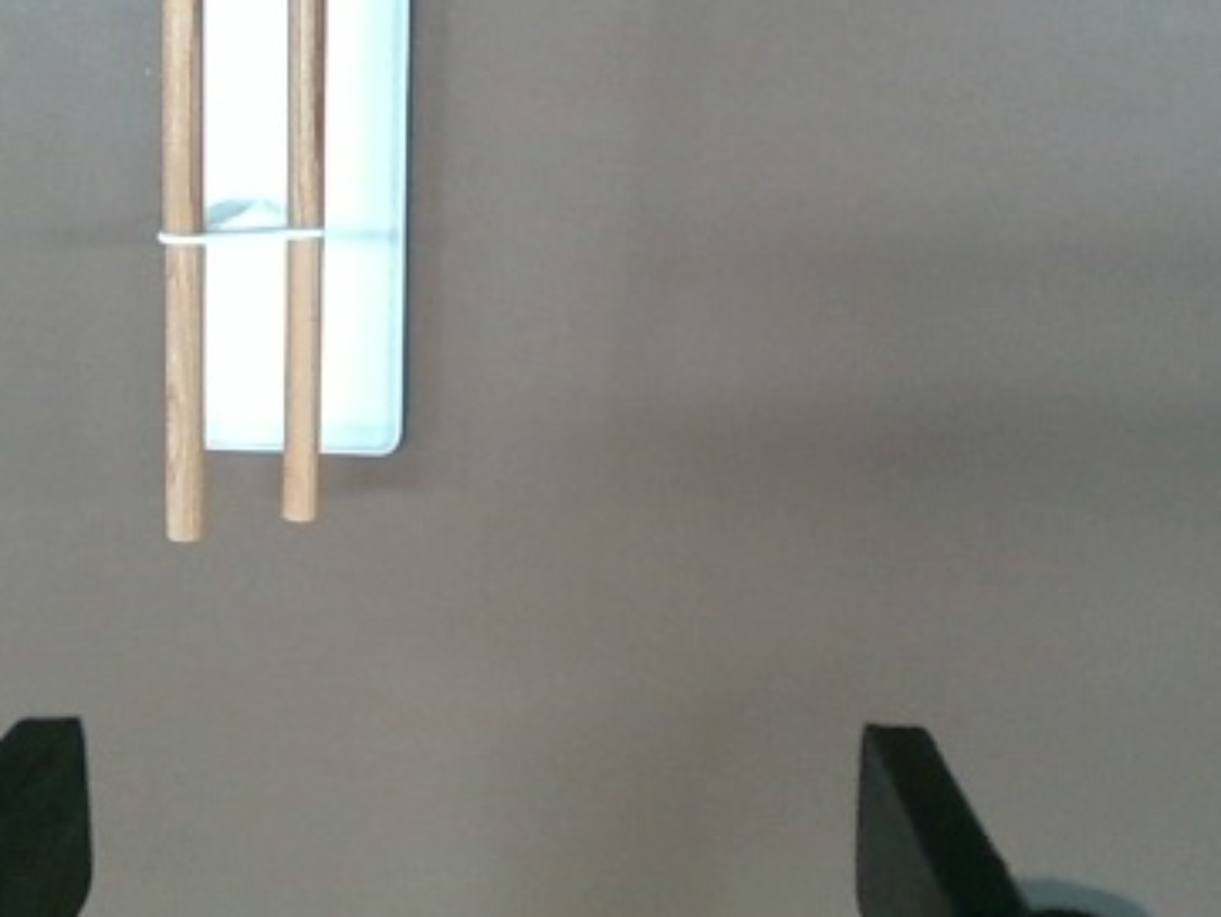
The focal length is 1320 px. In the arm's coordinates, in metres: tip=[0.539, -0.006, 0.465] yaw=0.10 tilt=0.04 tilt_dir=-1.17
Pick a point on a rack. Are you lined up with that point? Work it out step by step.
Rack: pixel (295, 208)
Going straight down, the gripper lands at: (523, 318)
Error right in the image ≈ -0.089 m
Error up in the image ≈ 0.059 m
Image right, in the arm's axes = (cos(yaw), sin(yaw)) = (cos(0.10), sin(0.10)) = (0.995, 0.100)
Image up, in the arm's axes = (-sin(yaw), cos(yaw)) = (-0.100, 0.995)
Move = error right × image right + error up × image up = -0.089 × (0.995, 0.100) + 0.059 × (-0.100, 0.995) = (-0.094, 0.050) m
Target = tip + move = (0.539, -0.006) + (-0.094, 0.050) = (0.445, 0.044) m
Length of the move = √((-0.094)² + 0.050²) = 0.106 m
Lined up (within 0.02 m)? 0.106 ≥ 0.02, so no
